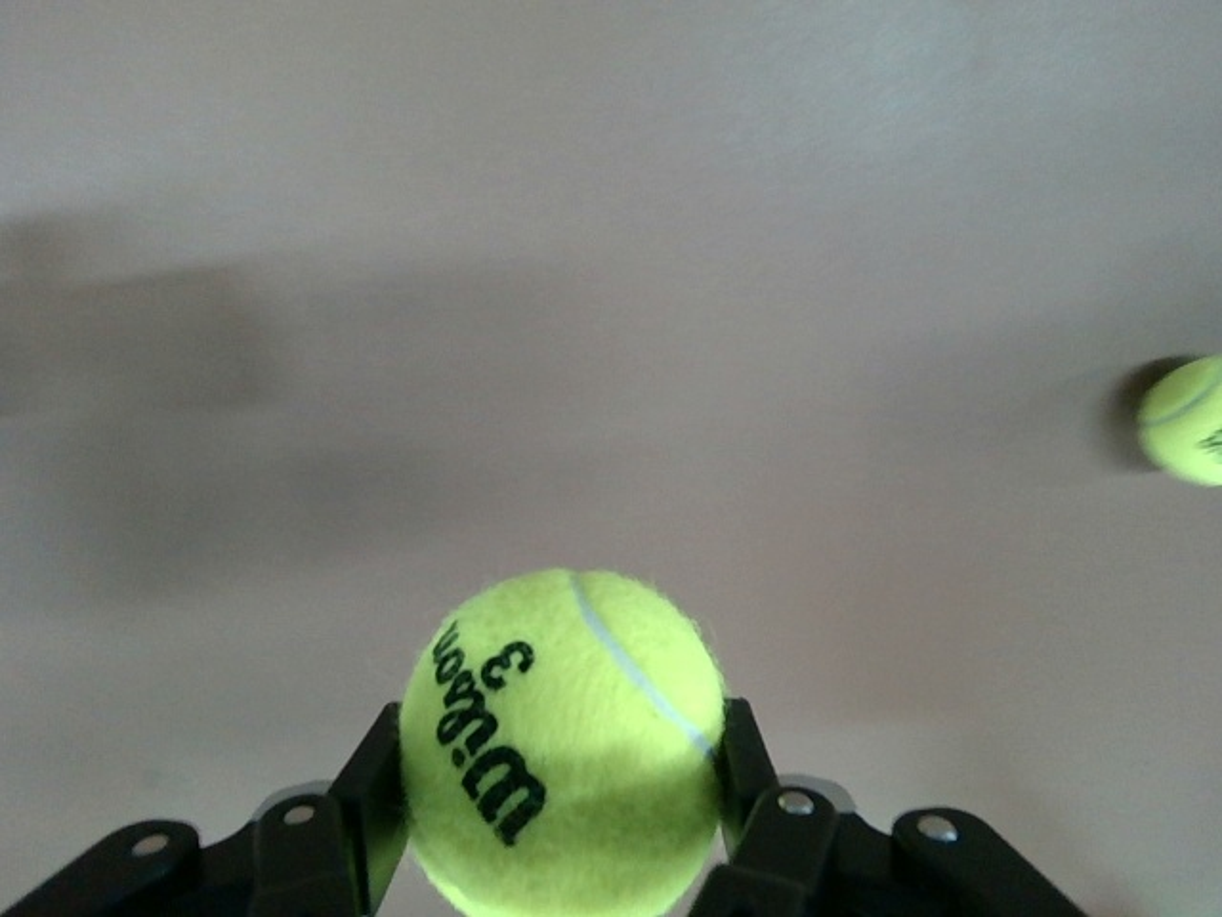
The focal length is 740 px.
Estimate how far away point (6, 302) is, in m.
0.409
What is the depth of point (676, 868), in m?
0.126
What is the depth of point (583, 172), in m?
0.381
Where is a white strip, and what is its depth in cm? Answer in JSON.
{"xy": [596, 625], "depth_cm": 13.4}
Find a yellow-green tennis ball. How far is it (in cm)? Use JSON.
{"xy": [1180, 409], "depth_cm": 38.1}
